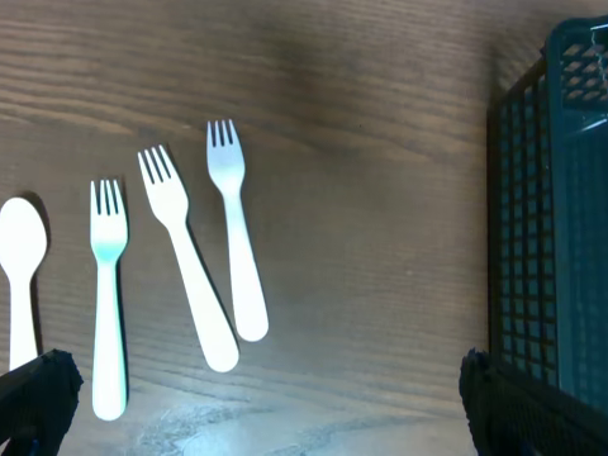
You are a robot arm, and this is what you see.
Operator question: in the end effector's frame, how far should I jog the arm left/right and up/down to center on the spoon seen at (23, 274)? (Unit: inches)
Move 6.6 inches left and 3.1 inches down.

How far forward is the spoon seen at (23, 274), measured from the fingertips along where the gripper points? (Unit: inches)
Something like 6.6 inches.

